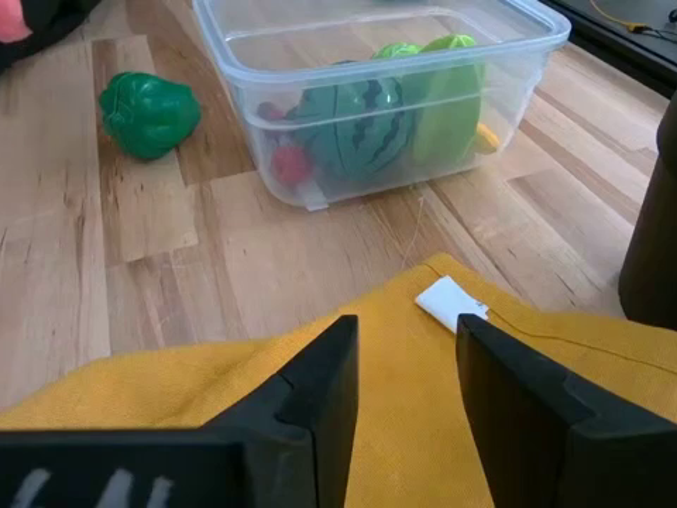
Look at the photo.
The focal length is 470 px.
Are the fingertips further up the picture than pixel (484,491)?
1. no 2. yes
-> 2
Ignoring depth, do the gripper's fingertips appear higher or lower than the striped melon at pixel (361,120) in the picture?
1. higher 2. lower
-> 2
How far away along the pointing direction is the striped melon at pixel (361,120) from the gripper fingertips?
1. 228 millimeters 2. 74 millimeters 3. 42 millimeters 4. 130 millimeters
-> 4
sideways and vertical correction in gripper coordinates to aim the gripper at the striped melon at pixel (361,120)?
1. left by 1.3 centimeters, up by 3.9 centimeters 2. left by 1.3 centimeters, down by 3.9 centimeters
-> 1
